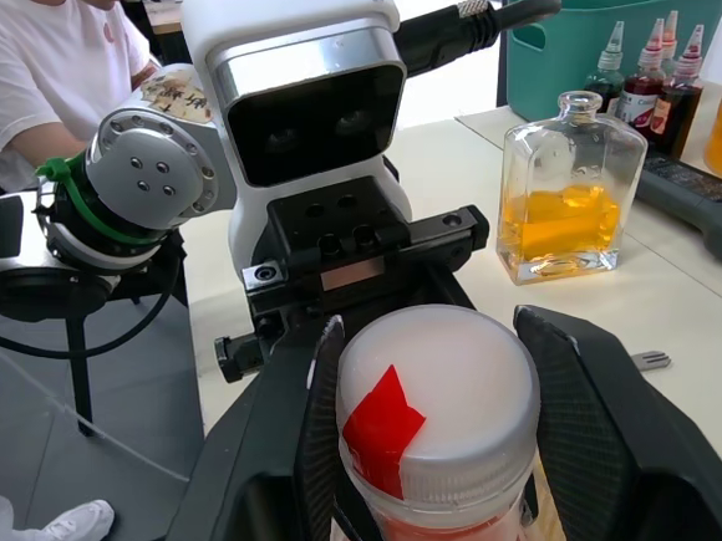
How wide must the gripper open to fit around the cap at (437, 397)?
3.3 cm.
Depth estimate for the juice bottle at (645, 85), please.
51.9 cm.
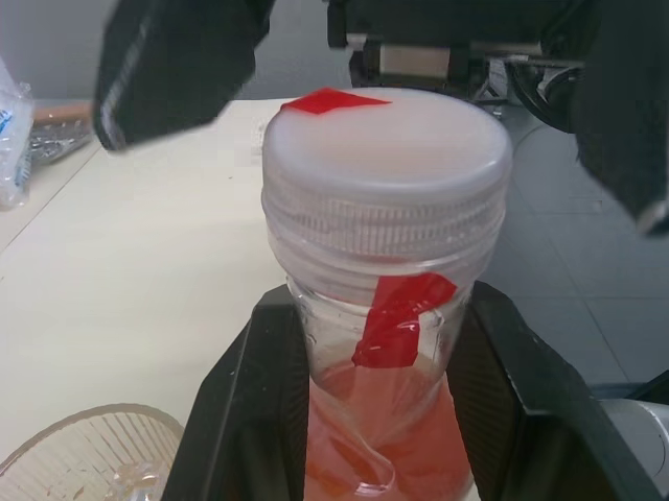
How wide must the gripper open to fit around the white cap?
3.8 cm.
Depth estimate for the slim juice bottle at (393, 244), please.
5.4 cm.
